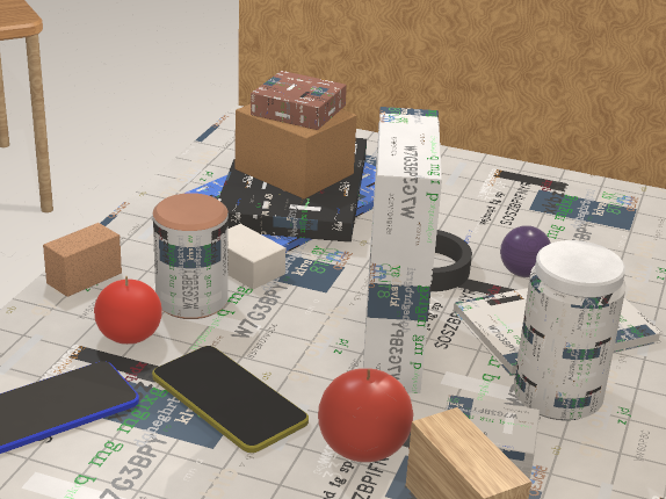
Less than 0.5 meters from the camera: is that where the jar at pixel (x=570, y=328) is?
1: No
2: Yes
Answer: 1
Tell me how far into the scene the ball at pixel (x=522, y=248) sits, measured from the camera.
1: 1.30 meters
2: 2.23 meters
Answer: 1
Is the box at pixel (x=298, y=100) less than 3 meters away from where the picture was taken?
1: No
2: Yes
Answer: 2
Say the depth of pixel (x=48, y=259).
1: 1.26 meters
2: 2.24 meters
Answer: 1
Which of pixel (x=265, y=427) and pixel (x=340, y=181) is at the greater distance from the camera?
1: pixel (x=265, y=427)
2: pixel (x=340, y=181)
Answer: 2
